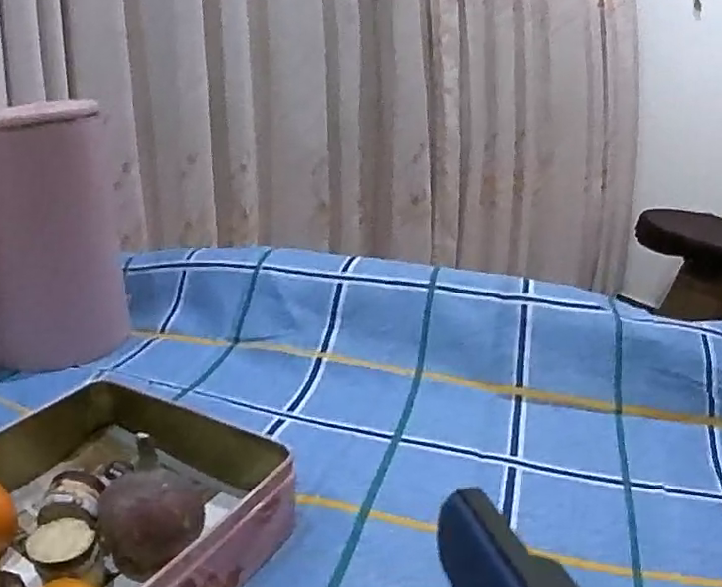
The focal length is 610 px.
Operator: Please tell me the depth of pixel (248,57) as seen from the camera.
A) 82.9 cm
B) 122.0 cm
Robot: B) 122.0 cm
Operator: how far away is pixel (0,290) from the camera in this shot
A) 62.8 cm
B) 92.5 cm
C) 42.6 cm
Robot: C) 42.6 cm
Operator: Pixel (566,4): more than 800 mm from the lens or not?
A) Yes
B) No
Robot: A) Yes
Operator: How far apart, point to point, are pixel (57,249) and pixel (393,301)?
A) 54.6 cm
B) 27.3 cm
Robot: B) 27.3 cm
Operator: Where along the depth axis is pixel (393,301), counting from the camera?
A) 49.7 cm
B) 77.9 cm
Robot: A) 49.7 cm
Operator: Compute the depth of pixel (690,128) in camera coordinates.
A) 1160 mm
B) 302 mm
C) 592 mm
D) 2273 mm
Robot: D) 2273 mm
